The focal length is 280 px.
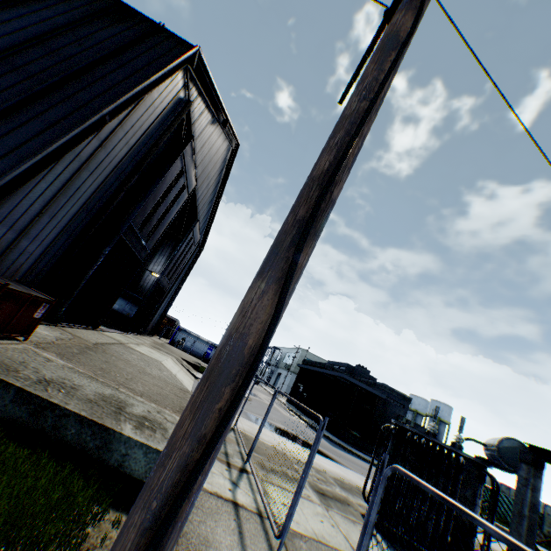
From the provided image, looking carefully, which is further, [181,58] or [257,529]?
[181,58]

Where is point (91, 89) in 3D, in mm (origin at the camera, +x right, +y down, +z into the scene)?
(-5141, -5200, 7845)

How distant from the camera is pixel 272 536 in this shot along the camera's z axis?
16.7 feet

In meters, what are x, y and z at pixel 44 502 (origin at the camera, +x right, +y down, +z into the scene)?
(-2.72, 2.67, 3.34)

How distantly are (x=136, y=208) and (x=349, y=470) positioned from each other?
54.9 ft

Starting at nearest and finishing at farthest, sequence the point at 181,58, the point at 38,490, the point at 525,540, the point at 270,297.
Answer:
the point at 270,297 → the point at 38,490 → the point at 525,540 → the point at 181,58

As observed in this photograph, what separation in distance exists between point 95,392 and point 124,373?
3082 mm

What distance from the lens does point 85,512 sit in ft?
12.1

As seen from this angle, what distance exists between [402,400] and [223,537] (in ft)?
108

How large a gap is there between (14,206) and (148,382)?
6.22 metres

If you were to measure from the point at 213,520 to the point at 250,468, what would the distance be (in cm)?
295

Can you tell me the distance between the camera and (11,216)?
23.1ft

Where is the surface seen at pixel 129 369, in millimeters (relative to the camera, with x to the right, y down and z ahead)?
(-5129, 3287, 9916)

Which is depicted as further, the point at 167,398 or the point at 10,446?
the point at 167,398

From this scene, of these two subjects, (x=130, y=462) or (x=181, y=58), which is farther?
(x=181, y=58)

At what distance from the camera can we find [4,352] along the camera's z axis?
5.82 meters

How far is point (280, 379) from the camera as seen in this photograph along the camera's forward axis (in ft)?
202

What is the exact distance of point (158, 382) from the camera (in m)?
10.1

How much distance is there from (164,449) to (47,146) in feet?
26.9

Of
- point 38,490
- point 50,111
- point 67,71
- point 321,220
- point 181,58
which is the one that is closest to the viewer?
point 321,220

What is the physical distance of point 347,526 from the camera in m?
7.18

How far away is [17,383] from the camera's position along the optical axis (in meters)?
4.77

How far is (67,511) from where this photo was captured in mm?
3476
